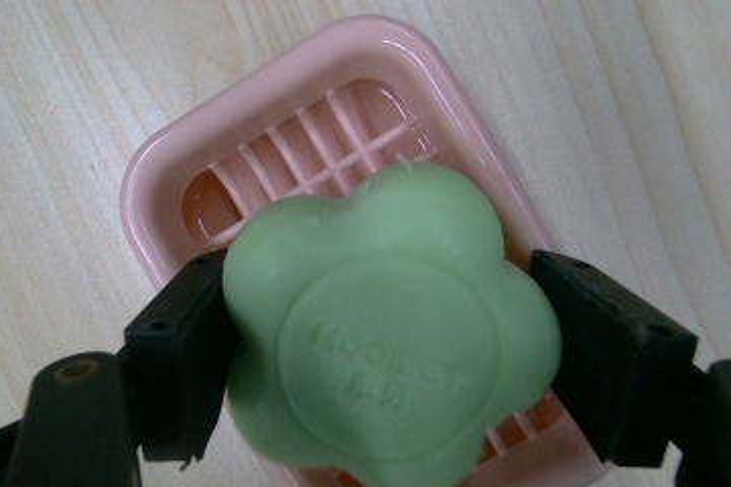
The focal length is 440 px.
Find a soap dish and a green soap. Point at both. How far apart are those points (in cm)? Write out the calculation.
Soap dish: pixel (358, 102), depth: about 12.2 cm
Green soap: pixel (399, 350), depth: about 6.7 cm
Offset across the image: about 5.5 cm
Depth offset = 12.2 - 6.7 = 5.5 cm
Distance = sqrt(offset across the image^2 + depth offset^2) = sqrt(5.5^2 + 5.5^2) = 7.8 cm
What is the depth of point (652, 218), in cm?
12.8
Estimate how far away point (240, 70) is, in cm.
13.3
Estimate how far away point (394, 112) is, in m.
0.123
